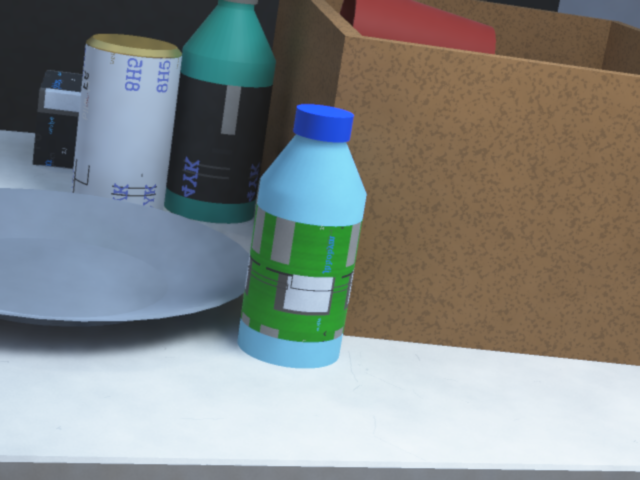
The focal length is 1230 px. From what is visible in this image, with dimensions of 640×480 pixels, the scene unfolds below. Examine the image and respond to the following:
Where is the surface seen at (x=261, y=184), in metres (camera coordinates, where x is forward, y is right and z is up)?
(0.642, -0.031, 0.029)

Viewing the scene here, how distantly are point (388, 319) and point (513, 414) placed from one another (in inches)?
4.13

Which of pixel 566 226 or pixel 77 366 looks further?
pixel 566 226

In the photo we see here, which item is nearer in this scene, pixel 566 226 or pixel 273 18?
pixel 566 226

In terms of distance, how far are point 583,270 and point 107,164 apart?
33.2 cm

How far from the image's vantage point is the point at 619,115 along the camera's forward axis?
686 mm

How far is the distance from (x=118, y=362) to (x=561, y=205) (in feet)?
0.87

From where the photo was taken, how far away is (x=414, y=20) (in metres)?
0.90

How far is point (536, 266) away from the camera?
70.7 cm

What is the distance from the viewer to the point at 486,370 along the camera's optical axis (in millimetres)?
688

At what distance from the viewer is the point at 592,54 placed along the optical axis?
107.5 centimetres

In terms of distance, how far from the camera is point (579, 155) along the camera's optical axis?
0.69m

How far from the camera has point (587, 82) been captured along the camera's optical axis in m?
0.68

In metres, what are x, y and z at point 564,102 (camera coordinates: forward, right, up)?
(0.680, 0.136, 0.076)

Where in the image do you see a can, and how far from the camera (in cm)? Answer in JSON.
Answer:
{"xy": [126, 118], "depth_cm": 83.0}

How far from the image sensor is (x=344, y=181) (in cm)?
63.0

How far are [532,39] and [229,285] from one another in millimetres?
476

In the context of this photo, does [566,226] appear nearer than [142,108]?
Yes
